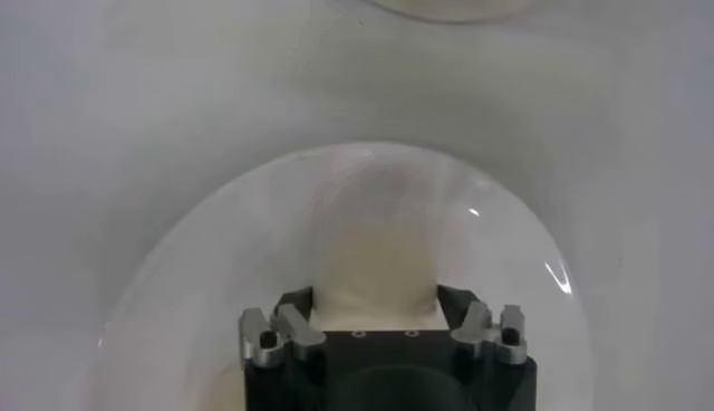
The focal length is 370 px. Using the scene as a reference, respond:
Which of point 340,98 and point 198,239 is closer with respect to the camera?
point 198,239

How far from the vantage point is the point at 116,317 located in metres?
0.193

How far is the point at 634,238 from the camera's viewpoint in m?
0.294

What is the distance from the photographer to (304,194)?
0.217 metres

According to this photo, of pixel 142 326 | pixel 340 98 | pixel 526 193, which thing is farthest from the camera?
pixel 526 193

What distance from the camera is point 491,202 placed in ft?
0.793

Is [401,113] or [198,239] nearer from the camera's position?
[198,239]

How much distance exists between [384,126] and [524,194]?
117 millimetres

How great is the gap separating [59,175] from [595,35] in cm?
38.1

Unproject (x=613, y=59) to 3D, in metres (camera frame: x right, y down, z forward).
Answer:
(0.200, -0.120, 0.288)

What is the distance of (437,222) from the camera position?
0.242m

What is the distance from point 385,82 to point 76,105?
0.185m

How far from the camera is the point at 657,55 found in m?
0.297

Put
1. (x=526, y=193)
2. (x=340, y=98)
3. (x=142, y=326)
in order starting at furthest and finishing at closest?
(x=526, y=193) → (x=340, y=98) → (x=142, y=326)

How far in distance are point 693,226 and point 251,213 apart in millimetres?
358

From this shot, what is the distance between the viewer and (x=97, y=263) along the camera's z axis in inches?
8.27

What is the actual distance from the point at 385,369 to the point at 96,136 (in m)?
0.204

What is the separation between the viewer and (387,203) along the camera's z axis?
231mm

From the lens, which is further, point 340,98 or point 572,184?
point 572,184

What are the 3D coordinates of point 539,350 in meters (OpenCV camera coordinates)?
(0.128, 0.098, 0.260)

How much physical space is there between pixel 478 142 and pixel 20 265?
11.43 inches

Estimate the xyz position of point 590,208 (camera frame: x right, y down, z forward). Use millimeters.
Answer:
(180, -3, 285)

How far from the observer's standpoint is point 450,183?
23.5 centimetres
